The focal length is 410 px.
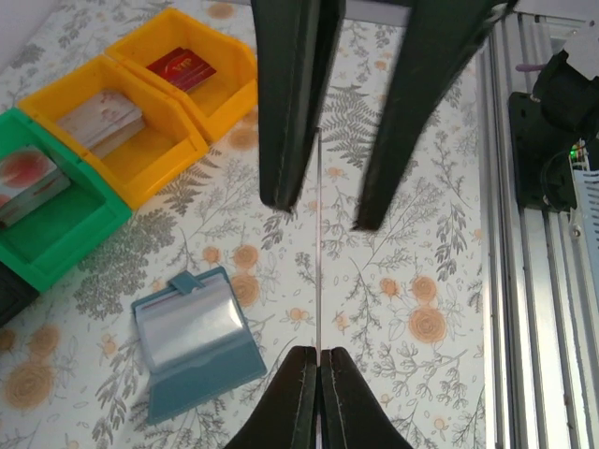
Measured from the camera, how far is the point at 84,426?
1.245ft

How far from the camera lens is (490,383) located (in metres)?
0.40

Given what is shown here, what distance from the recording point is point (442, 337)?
420mm

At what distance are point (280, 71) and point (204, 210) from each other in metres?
0.43

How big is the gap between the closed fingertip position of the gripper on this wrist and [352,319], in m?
0.34

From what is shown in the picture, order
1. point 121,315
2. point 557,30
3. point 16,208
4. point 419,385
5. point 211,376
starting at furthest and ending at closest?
point 557,30
point 16,208
point 121,315
point 419,385
point 211,376

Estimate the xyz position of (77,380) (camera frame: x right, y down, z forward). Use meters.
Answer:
(-0.217, 0.152, 0.399)

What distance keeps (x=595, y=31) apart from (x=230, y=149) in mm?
423

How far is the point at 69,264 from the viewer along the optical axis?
1.407 ft

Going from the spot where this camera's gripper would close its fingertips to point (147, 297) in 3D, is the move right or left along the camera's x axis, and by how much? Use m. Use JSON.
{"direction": "left", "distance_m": 0.166}

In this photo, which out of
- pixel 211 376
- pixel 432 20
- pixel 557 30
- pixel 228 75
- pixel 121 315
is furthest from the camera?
pixel 557 30

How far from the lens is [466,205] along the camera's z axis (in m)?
0.50

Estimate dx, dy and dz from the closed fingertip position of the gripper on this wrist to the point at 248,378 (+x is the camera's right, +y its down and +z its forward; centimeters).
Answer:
(-5.0, 10.4, 27.0)

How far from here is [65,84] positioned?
1.622ft

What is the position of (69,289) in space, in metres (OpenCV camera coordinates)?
(-0.249, 0.071, 0.445)

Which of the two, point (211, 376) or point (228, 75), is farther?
point (228, 75)

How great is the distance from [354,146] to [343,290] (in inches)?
8.10

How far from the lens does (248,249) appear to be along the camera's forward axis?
46.9cm

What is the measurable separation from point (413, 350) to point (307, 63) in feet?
1.27

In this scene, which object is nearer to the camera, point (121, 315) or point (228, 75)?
point (121, 315)

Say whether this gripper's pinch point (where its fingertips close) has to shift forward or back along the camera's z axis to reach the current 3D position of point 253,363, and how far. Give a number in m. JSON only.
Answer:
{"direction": "forward", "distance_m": 0.278}

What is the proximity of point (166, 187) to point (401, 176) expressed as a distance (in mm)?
469

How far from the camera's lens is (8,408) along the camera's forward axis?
1.269ft

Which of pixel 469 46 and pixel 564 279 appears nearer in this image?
pixel 469 46

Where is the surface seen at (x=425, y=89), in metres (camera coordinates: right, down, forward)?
(0.023, -0.025, 0.074)

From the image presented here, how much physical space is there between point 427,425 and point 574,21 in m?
0.72

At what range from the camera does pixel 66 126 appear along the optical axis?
500 millimetres
